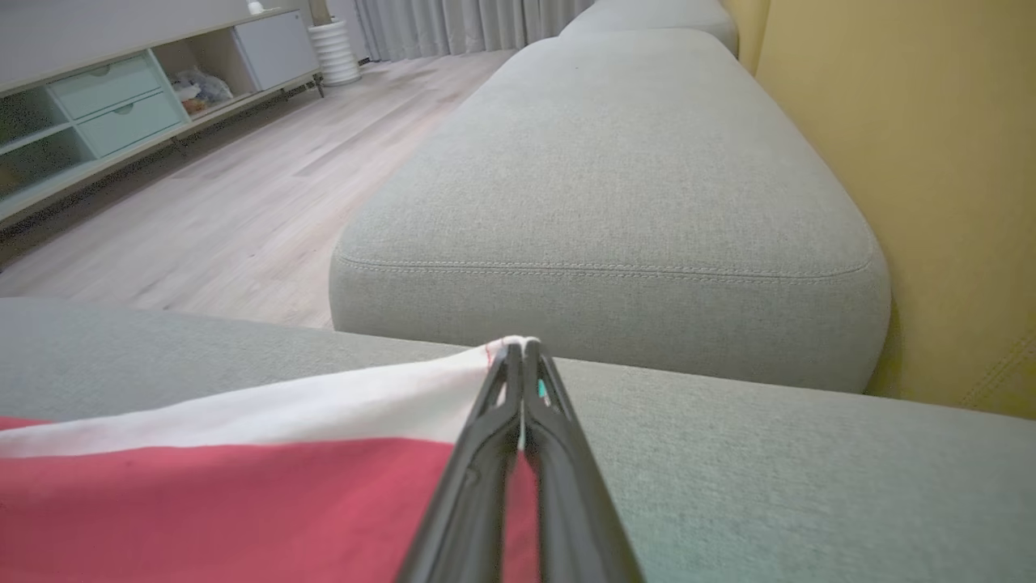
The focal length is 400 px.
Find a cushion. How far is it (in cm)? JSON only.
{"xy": [617, 217], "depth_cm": 36.8}
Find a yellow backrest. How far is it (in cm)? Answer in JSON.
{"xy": [897, 75], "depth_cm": 38.2}
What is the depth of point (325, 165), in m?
1.616
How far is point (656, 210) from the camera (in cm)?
36.6
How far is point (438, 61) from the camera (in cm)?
301.1
